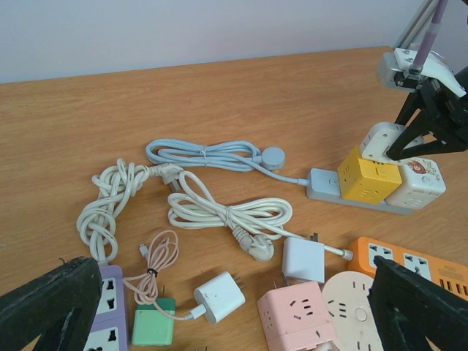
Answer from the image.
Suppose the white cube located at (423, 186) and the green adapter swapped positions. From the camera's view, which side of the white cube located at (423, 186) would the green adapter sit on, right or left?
right
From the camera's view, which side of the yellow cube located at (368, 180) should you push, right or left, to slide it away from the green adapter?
left
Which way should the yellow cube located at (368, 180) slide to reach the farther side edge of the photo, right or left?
left
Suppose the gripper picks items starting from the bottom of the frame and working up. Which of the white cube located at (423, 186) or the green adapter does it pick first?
the green adapter
